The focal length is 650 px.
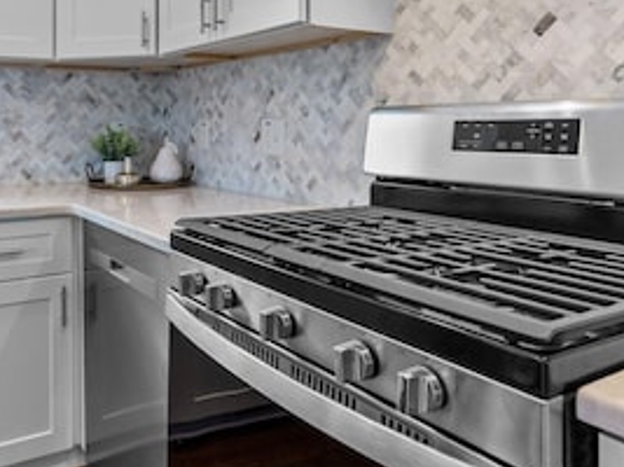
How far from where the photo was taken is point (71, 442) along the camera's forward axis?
2106 millimetres

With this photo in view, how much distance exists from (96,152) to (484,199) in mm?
1680

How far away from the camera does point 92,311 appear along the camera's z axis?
6.28 feet

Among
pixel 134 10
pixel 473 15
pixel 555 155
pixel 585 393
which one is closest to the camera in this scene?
pixel 585 393

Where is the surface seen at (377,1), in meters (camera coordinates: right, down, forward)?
(0.16, -0.62, 1.70)

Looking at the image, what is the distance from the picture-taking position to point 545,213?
1.32 meters

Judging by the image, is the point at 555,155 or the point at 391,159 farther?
the point at 391,159

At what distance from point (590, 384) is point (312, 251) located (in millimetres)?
471

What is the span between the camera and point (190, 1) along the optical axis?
6.31 ft

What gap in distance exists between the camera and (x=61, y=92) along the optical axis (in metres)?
2.50

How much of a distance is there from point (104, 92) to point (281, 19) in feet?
4.30

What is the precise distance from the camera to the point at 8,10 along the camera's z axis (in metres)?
2.04

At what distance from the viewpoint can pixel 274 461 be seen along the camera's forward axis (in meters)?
1.09

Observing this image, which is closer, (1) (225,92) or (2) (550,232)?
(2) (550,232)

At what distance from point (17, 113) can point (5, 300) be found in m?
0.89

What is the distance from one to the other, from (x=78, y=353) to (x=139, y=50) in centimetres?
104

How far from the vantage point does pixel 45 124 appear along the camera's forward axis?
8.12ft

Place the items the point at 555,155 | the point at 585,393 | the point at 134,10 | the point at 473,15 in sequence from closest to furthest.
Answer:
the point at 585,393
the point at 555,155
the point at 473,15
the point at 134,10

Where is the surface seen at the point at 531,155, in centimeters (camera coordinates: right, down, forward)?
(40, -16, 132)

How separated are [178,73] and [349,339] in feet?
6.73

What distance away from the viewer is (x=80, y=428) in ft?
6.89

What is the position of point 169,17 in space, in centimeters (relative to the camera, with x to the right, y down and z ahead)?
(-48, -73, 205)

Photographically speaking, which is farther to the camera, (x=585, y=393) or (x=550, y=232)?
(x=550, y=232)
